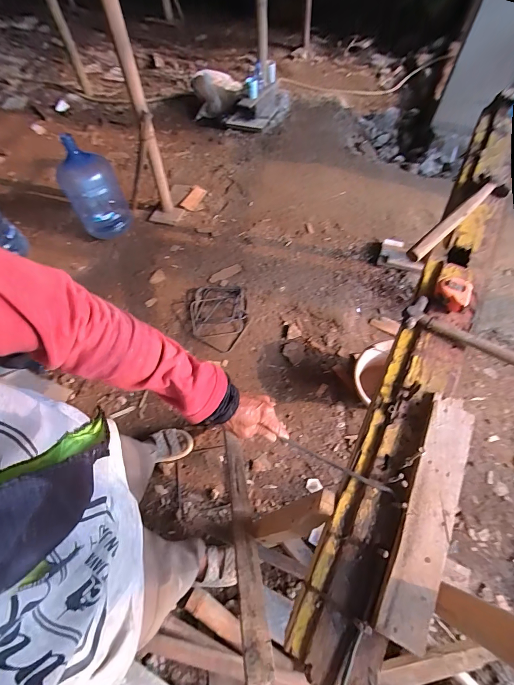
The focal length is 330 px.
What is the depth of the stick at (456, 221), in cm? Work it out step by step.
Edges: (409, 259), (494, 183)
True size ≈ 24.2 cm
Size in pixels = √((494 - 409)² + (259 - 183)²) = 114 px
Distance = focal length × true size / size in pixels = 330 × 24.2 / 114 = 70.1 cm
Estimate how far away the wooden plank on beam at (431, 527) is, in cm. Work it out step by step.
Edges: (457, 398), (397, 645)
True size ≈ 35.0 cm
Size in pixels = √((457 - 397)² + (645 - 398)²) = 254 px
Distance = focal length × true size / size in pixels = 330 × 35.0 / 254 = 45.5 cm
